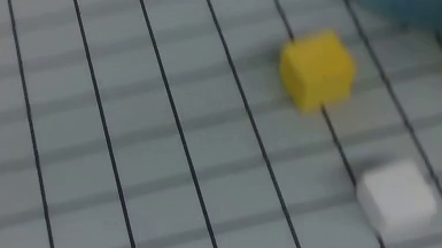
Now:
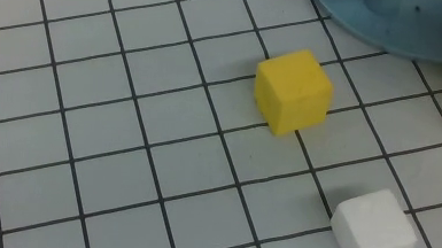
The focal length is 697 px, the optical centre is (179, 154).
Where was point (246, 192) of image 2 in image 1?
[275, 165]
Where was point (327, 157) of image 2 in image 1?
[351, 128]
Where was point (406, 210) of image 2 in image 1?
[428, 178]
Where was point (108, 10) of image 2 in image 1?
out of view
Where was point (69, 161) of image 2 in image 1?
[110, 141]
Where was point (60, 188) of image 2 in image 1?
[102, 167]
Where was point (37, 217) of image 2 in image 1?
[83, 194]
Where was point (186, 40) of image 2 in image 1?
[215, 24]
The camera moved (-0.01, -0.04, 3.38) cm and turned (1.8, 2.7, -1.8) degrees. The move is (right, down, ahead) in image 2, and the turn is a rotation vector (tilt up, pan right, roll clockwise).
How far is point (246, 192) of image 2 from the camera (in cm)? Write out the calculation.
Same point in image 1: (275, 165)
Lens distortion: small
Corrected for the turn = (275, 165) rotated by (-1.8, -2.7, 1.8) degrees = (241, 189)
Disparity in x = 241 - 246 = -5 px, too small to triangulate
Depth by eye ~ 45.9 cm
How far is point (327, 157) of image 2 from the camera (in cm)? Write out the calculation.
Same point in image 1: (351, 128)
Lens distortion: small
Corrected for the turn = (351, 128) rotated by (-1.8, -2.7, 1.8) degrees = (317, 155)
Disparity in x = 317 - 327 = -10 px
Pixels from centre = 317 - 179 = 138 px
Depth = (focal length * move right - pixels from centre * move ahead) / disparity = (697 * (-0.01) - 138 * 3.38) / (-10) = (-6.97 - 466.44) / (-10) = -473.41 / (-10) = 47.3 cm
